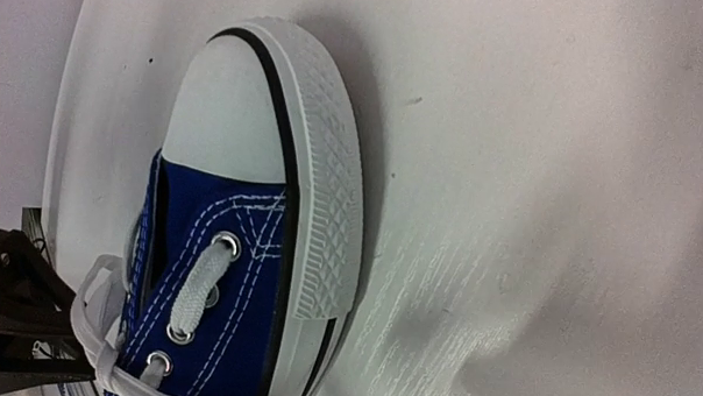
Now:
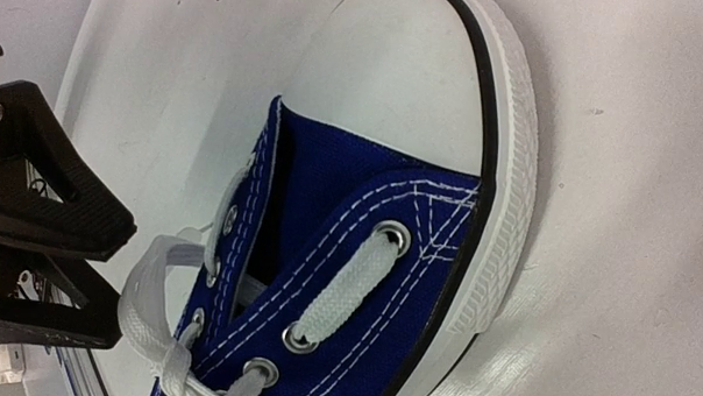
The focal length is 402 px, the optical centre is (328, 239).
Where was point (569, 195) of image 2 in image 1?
[401, 181]
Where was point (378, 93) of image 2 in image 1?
[206, 134]
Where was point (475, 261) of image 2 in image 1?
[298, 254]
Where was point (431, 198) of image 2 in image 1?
[248, 208]
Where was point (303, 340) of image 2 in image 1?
[182, 333]
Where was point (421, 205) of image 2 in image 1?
[242, 215]
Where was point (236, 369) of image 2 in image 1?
[144, 362]
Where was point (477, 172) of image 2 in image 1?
[282, 180]
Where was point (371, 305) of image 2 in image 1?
[225, 300]
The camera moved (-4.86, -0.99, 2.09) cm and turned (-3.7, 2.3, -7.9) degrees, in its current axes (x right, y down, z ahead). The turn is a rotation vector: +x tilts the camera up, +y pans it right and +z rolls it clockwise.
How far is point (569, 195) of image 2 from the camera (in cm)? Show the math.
Match in image 1: (401, 181)
Lens distortion: too large to triangulate
Depth ≈ 10.0 cm
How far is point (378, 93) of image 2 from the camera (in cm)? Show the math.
Match in image 1: (206, 134)
Lens distortion: too large to triangulate
Depth ≈ 9.1 cm
